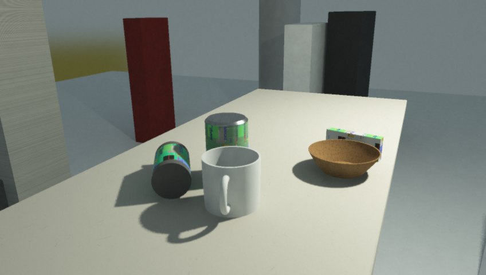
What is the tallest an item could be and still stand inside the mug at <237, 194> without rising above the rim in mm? 76 mm
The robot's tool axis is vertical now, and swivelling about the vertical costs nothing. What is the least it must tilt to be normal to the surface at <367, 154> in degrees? 55 deg
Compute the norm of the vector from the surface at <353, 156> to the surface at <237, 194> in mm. 300 mm
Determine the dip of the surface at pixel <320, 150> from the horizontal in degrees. 55 deg
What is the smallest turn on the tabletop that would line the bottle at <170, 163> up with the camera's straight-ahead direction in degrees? 9 deg
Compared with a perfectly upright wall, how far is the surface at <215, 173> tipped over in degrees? 0 deg
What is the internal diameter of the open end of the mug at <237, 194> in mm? 82 mm
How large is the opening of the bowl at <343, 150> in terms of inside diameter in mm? 124 mm
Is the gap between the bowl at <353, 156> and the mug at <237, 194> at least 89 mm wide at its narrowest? yes
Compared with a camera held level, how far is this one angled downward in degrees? 18 deg
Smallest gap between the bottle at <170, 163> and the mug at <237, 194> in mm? 25 mm
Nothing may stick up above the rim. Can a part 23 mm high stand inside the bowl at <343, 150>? yes
